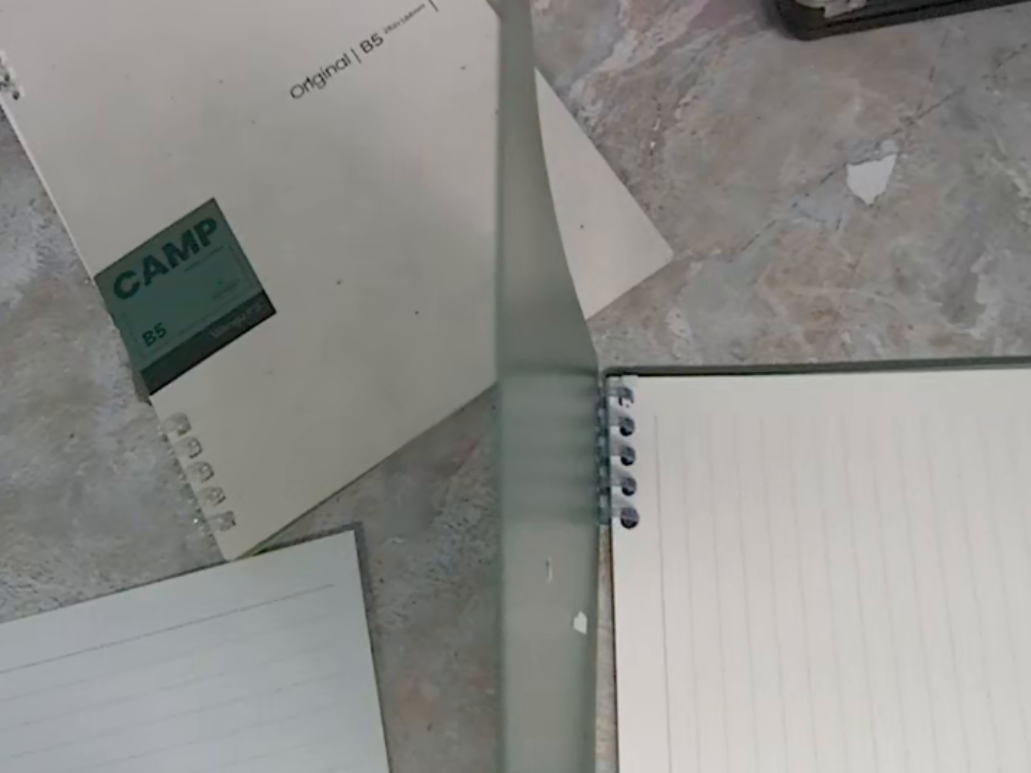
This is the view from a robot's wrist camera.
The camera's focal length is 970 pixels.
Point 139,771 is 0.0 cm above the table.
